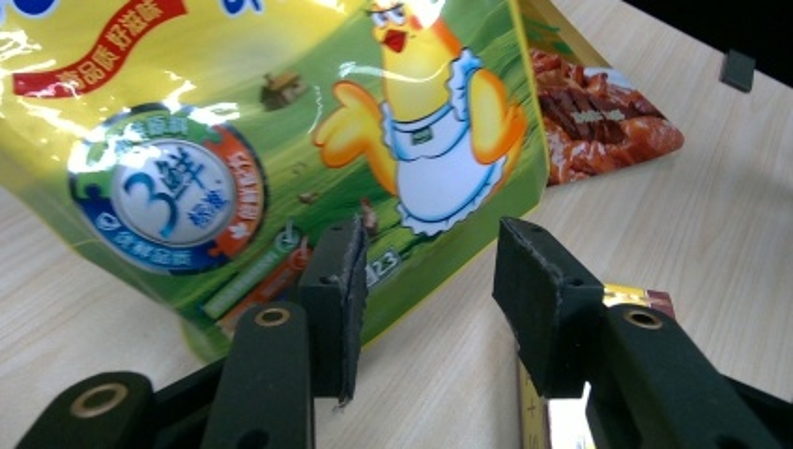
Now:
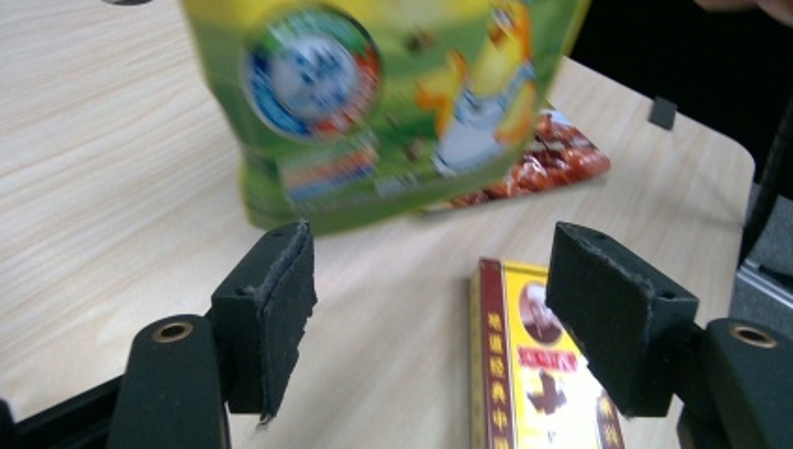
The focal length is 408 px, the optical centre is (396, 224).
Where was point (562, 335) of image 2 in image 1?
hidden
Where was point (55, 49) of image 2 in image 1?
out of view
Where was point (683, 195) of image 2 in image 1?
[768, 174]
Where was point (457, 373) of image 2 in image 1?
[506, 420]
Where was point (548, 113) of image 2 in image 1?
[603, 72]
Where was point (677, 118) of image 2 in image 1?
[757, 78]
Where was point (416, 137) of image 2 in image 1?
moved
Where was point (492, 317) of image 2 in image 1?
hidden
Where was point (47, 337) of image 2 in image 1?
out of view
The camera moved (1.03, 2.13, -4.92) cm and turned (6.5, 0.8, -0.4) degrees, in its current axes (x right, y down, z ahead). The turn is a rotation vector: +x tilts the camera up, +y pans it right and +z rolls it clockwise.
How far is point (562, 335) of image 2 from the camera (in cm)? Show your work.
Same point in image 1: hidden, so can't triangulate
Depth by eye ≈ 19.0 cm
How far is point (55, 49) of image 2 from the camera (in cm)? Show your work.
Same point in image 1: out of view, so can't triangulate
Depth by eye ≈ 29.2 cm
